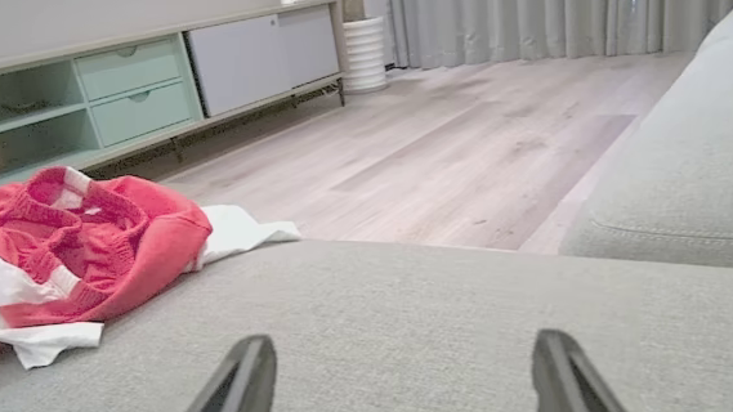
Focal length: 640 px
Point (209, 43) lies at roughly 2.52m from the camera.
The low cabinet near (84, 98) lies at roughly 2.14m from the camera.
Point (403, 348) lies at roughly 0.33m from the camera.
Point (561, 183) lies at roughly 1.71m from the camera.
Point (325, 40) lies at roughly 3.13m from the camera.
